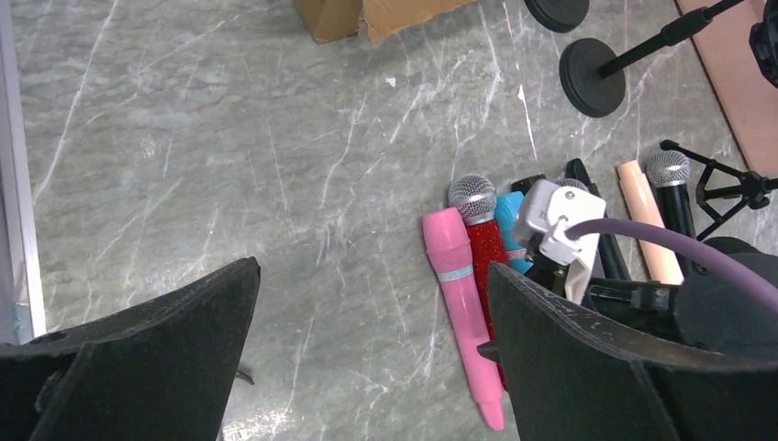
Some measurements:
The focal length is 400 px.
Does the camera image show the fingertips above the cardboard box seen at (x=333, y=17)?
no

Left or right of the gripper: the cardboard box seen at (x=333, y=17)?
left

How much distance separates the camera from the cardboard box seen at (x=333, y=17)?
about 36.6 centimeters

